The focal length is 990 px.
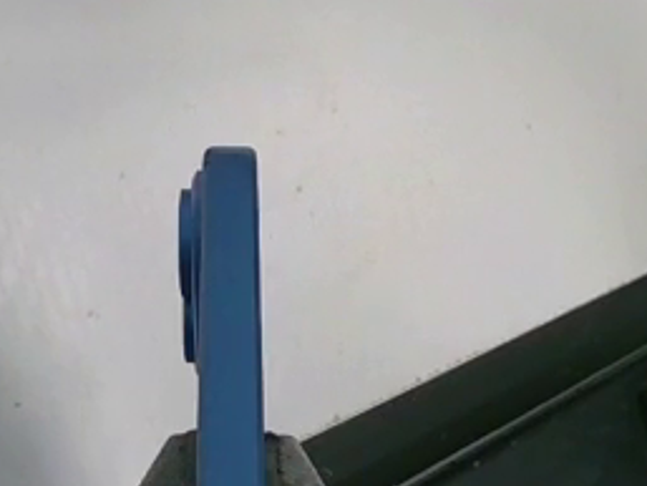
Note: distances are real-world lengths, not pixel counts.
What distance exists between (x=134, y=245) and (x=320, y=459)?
0.103 meters

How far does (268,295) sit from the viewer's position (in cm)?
33.5

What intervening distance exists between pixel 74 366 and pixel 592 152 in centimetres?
29.4

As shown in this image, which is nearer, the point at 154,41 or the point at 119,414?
the point at 119,414

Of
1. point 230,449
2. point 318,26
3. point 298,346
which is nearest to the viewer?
point 230,449

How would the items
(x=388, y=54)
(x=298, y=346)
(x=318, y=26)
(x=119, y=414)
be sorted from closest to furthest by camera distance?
(x=119, y=414)
(x=298, y=346)
(x=318, y=26)
(x=388, y=54)

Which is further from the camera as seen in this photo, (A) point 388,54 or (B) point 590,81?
(B) point 590,81

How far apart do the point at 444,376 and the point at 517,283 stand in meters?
0.062

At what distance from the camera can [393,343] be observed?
373 millimetres

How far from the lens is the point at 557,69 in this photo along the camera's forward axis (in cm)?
47.4

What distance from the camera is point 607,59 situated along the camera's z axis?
0.505m

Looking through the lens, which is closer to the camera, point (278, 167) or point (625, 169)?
point (278, 167)

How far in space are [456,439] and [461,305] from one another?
0.175ft

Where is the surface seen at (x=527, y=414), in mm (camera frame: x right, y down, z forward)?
(87, 74, 426)

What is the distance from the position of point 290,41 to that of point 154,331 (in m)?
0.122

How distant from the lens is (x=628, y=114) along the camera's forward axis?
1.674ft

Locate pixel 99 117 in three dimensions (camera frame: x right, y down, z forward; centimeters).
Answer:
(-6.8, -3.8, 30.1)

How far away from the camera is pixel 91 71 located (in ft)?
0.992

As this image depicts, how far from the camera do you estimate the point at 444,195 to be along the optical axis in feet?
1.331

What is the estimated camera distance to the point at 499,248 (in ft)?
1.395

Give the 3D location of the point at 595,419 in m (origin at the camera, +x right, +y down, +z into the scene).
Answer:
(0.123, 0.080, 0.452)

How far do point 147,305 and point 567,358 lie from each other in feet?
0.736

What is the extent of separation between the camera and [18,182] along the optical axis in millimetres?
280
